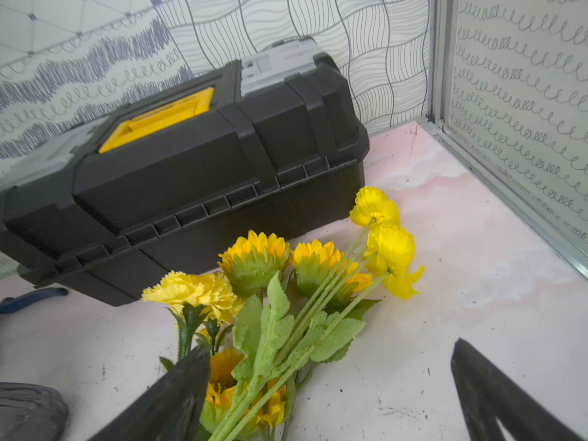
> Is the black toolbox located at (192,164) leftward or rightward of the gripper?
left
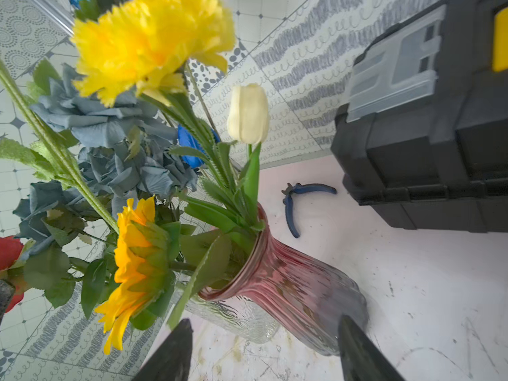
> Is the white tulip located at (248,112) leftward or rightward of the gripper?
left
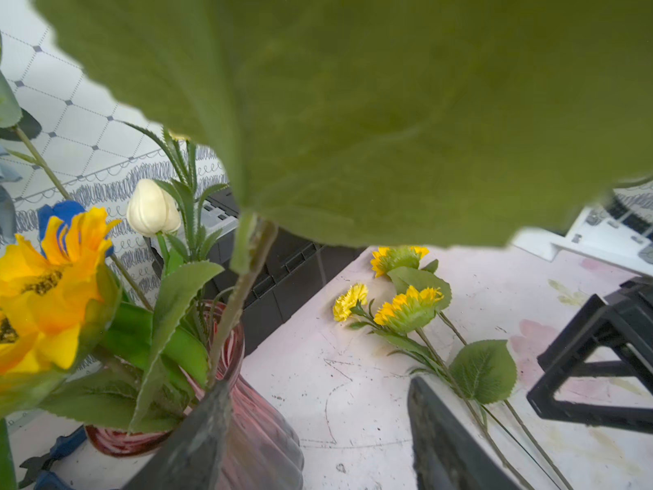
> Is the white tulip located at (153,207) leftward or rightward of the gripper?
left
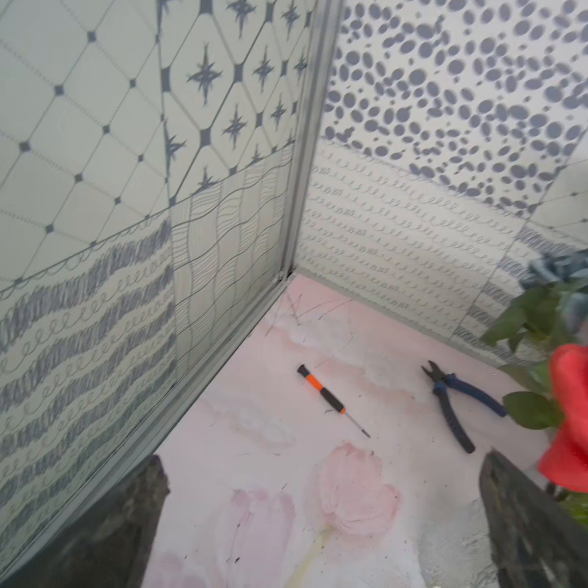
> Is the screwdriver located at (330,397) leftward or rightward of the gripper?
right
